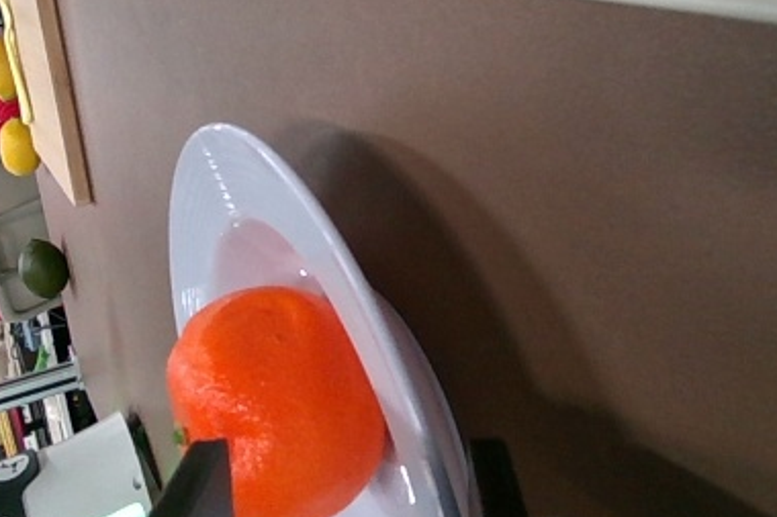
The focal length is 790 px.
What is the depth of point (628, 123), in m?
0.14
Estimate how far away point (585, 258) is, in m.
0.16
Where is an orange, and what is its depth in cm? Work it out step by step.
Pixel: (264, 368)
Edge pixels: (223, 299), (331, 515)
Span in pixels = √((331 − 223)² + (515 − 299)²) = 241 px
Actual span ≈ 6.5 cm
Depth = focal length × actual span / span in pixels = 790 × 6.5 / 241 = 21.3 cm
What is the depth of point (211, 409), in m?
0.20
